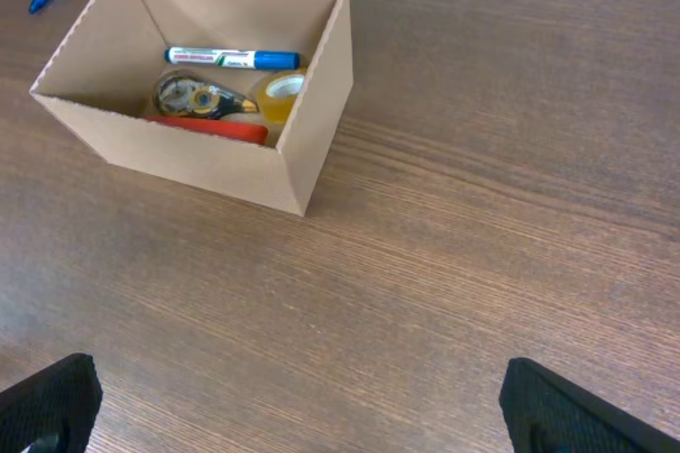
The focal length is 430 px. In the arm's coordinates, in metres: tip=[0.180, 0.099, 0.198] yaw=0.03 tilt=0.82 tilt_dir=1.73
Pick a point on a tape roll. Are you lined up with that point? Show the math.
Tape roll: pixel (277, 89)
Going straight down, the gripper lands at: (344, 386)
Gap right in the image ≈ -0.049 m
Gap up in the image ≈ 0.236 m
Image right, in the arm's axes = (cos(yaw), sin(yaw)) = (cos(0.03), sin(0.03)) = (1.000, 0.030)
Image up, in the arm's axes = (-sin(yaw), cos(yaw)) = (-0.030, 1.000)
Move = gap right × image right + gap up × image up = -0.049 × (1.000, 0.030) + 0.236 × (-0.030, 1.000) = (-0.056, 0.235) m
Target = tip + move = (0.180, 0.099) + (-0.056, 0.235) = (0.124, 0.334) m
Distance to move = √((-0.056)² + 0.235²) = 0.242 m
Lined up (within 0.02 m)? 0.242 ≥ 0.02, so no
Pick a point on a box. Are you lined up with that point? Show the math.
Box: pixel (106, 65)
Going straight down, the gripper lands at: (344, 386)
Gap right in the image ≈ -0.184 m
Gap up in the image ≈ 0.242 m
Image right, in the arm's axes = (cos(yaw), sin(yaw)) = (cos(0.03), sin(0.03)) = (1.000, 0.030)
Image up, in the arm's axes = (-sin(yaw), cos(yaw)) = (-0.030, 1.000)
Move = gap right × image right + gap up × image up = -0.184 × (1.000, 0.030) + 0.242 × (-0.030, 1.000) = (-0.191, 0.236) m
Target = tip + move = (0.180, 0.099) + (-0.191, 0.236) = (-0.011, 0.335) m
Distance to move = √((-0.191)² + 0.236²) = 0.304 m
Lined up (within 0.02 m)? 0.304 ≥ 0.02, so no
